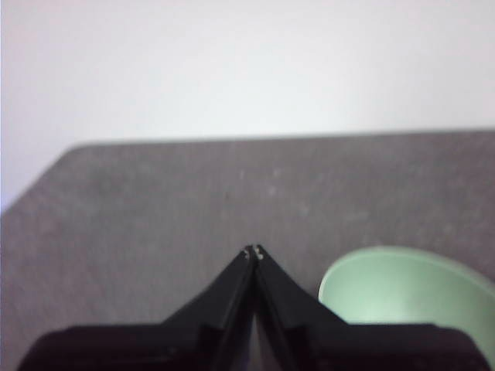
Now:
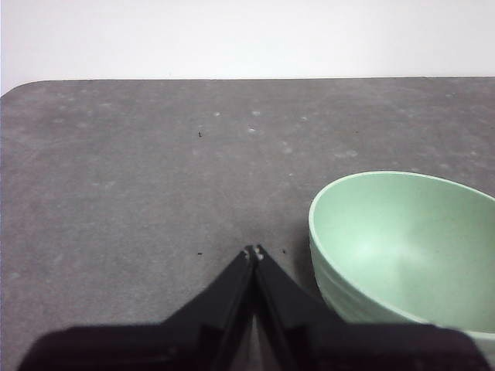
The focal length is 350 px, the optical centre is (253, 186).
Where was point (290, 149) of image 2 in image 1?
[307, 210]
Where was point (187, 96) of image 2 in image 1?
[215, 156]
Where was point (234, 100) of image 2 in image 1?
[257, 160]
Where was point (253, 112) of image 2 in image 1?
[274, 172]
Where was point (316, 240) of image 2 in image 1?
hidden
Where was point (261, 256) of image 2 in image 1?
on the gripper
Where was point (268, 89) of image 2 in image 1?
[288, 147]
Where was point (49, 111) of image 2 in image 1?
[98, 175]
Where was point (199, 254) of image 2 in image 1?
hidden
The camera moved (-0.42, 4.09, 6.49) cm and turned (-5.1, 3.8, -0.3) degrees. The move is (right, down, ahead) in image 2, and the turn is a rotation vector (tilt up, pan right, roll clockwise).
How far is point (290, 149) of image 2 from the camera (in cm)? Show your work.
Same point in image 1: (307, 210)
Lens distortion: small
Corrected for the turn = (307, 210) rotated by (5.1, -3.8, 0.3) degrees = (283, 179)
Disparity in y = 179 − 149 = 30 px
Pixels from centre = 179 − 186 = -7 px
Depth = (focal length × move down − pixels from centre × move ahead) / disparity = (350 × 4.09 − (-7) × 6.49) / 30 = (1431.5 − (-45.43)) / 30 = 1476.93 / 30 = 49.2 cm
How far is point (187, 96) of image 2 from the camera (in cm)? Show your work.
Same point in image 1: (215, 156)
Lens distortion: small
Corrected for the turn = (215, 156) rotated by (5.1, -3.8, 0.3) degrees = (191, 124)
Disparity in y = 124 − 96 = 28 px
Pixels from centre = 124 − 186 = -62 px
Depth = (focal length × move down − pixels from centre × move ahead) / disparity = (350 × 4.09 − (-62) × 6.49) / 28 = (1431.5 − (-402.38)) / 28 = 1833.88 / 28 = 65.5 cm
